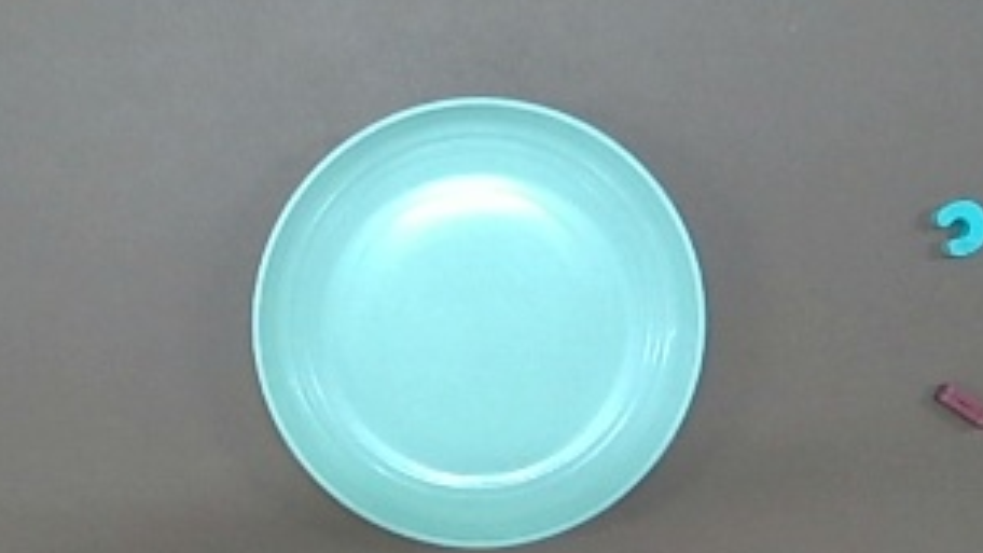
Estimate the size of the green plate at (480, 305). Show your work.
Actual size ~ 19.7 cm
Edge pixels: (253, 323), (703, 323)
Size in the image = 703 - 253 = 450 px
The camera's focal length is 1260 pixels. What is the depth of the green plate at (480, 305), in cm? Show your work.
Depth = focal length * actual size / size in the image = 1260 * 19.7 / 450 = 55.2 cm
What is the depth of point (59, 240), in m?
0.57
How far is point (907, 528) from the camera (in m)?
0.58
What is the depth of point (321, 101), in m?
0.56
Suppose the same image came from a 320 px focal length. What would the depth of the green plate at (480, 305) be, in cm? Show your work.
Depth = focal length * actual size / size in the image = 320 * 19.7 / 450 = 14.0 cm
